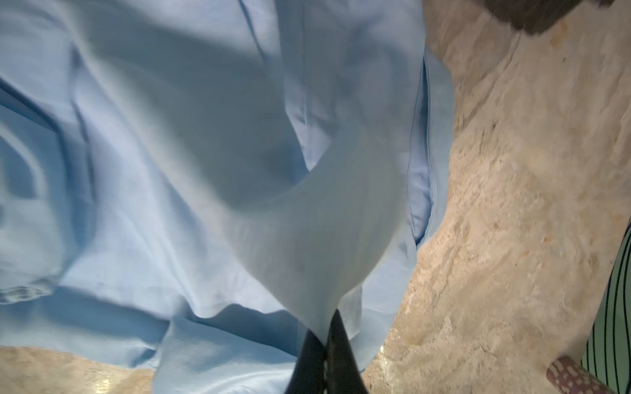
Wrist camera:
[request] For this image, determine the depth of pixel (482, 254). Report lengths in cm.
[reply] 23.8
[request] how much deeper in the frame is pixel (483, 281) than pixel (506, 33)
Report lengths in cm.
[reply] 5.0
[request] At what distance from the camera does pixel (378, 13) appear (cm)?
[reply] 17.2
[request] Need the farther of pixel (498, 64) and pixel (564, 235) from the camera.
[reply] pixel (564, 235)
